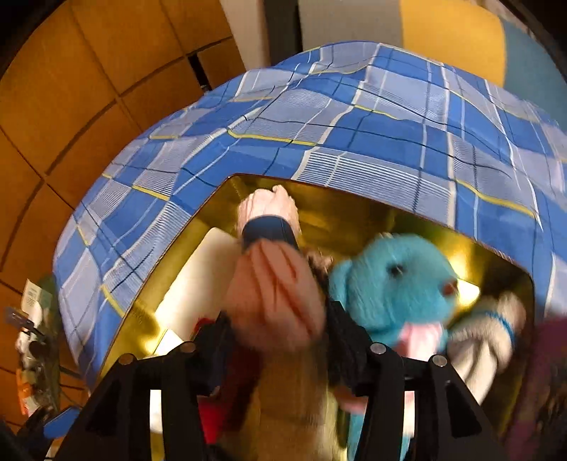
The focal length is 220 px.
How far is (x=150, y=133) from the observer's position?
48.9 cm

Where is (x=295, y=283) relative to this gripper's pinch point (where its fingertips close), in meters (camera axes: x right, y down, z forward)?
(0.005, -0.020, -0.029)

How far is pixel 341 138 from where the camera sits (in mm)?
253

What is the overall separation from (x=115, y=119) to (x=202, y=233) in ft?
2.53

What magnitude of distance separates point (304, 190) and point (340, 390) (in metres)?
0.14

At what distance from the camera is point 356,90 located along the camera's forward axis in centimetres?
30.9

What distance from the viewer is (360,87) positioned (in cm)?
30.8

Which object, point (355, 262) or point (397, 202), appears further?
point (397, 202)

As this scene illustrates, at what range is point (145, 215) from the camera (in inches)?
11.05

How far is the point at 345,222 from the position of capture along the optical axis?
17.2cm

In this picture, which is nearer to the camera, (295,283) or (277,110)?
(295,283)

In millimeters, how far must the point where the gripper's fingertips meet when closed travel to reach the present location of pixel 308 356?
39

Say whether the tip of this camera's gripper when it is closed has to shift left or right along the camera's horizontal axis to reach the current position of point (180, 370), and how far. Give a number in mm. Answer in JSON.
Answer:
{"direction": "left", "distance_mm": 36}

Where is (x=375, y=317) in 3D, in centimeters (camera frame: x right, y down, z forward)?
(4.6, 3.4, 9.8)

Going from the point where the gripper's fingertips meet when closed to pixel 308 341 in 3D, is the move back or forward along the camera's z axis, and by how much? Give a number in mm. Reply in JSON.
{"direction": "back", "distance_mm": 34}

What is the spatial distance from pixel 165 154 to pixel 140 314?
0.35m

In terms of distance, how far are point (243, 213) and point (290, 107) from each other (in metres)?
0.28

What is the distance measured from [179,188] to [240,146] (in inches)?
4.32

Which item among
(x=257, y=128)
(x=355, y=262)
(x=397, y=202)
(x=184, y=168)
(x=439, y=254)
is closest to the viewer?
(x=439, y=254)

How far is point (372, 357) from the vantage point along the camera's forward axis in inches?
2.74

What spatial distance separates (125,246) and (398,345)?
1.063 feet

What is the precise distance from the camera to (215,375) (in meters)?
0.07

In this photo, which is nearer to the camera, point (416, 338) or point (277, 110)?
point (416, 338)

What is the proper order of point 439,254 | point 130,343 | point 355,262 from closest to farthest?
point 439,254, point 355,262, point 130,343

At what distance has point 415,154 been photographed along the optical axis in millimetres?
211

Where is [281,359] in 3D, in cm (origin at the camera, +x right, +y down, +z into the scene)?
(0.0, 5.4, 9.6)

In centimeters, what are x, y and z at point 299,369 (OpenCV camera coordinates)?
(0.9, 6.0, 9.6)
